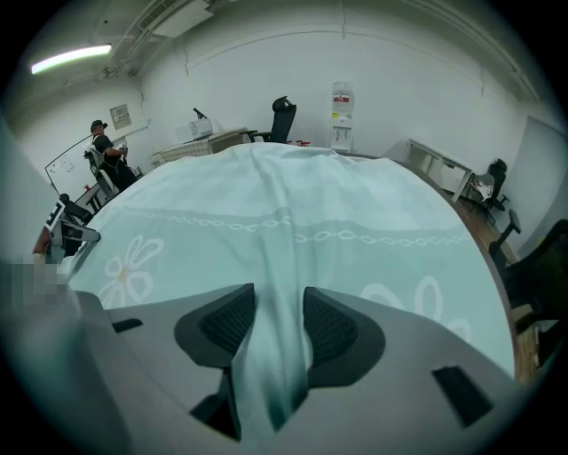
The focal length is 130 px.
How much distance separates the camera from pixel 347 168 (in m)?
0.23

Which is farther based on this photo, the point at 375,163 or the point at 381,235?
the point at 375,163

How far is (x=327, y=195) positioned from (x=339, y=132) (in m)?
1.86

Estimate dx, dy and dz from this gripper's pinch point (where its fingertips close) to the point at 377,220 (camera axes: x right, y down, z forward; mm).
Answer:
(125, -56, 37)

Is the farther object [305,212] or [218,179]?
[218,179]

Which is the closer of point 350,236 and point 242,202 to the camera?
point 350,236

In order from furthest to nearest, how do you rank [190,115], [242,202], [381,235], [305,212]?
1. [190,115]
2. [242,202]
3. [305,212]
4. [381,235]

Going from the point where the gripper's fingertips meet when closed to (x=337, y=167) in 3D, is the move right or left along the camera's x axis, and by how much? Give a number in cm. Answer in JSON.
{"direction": "right", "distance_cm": 11.8}

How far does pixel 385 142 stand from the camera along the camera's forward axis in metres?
1.50

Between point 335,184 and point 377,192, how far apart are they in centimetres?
6.9

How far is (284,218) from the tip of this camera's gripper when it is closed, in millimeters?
82

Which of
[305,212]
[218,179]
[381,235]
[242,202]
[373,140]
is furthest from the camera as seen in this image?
[373,140]

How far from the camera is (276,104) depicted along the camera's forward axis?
4.217ft

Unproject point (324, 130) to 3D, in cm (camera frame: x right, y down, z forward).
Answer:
(63.4, -136.4, 168.4)

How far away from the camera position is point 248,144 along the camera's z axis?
0.41 meters

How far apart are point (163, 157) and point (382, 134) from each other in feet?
10.50

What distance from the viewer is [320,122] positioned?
1.62 meters

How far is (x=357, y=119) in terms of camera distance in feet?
4.73

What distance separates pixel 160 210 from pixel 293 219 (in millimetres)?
272

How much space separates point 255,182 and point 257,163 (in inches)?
3.11

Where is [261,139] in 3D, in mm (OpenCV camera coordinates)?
(-325, -1383, 2005)

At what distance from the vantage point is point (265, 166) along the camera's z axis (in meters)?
0.27

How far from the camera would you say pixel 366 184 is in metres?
0.20

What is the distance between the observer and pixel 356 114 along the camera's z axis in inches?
55.04

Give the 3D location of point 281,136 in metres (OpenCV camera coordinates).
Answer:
(0.009, -0.970, 1.344)

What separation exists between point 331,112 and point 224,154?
74.71 inches
